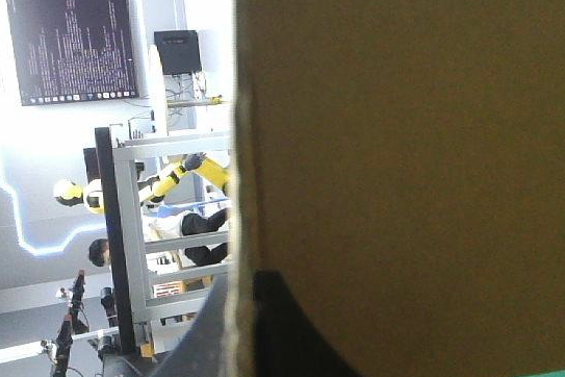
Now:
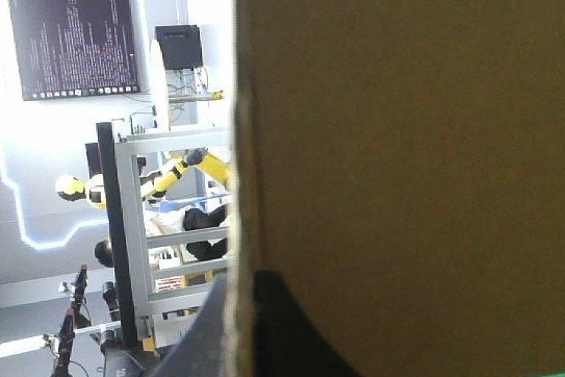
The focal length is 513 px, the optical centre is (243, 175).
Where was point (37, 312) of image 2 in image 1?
[35, 318]
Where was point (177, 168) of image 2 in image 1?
[175, 173]
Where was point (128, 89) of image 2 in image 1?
[126, 94]
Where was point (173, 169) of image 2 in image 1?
[171, 174]
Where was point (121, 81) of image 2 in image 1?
[119, 86]
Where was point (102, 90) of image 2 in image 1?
[100, 95]
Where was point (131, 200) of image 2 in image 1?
[129, 205]
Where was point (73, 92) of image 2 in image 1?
[71, 97]
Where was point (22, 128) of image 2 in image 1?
[20, 133]
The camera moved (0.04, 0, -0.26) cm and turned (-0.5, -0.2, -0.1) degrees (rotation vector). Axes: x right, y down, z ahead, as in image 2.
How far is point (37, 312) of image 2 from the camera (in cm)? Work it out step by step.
Match in image 1: (35, 318)
Lens distortion: small
With the camera's turn undone = (35, 318) rotated by (0.5, 0.2, 0.1) degrees = (37, 313)
Parallax in y = 313 - 312 = 1 px, too small to triangulate
Estimated depth ~ 527.5 cm
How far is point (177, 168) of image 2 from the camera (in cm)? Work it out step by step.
Match in image 1: (175, 173)
Lens distortion: small
With the camera's turn undone = (175, 173) rotated by (0.5, 0.2, 0.1) degrees = (177, 168)
Parallax in x = 177 - 177 = 0 px, too small to triangulate
Estimated depth ~ 305.4 cm
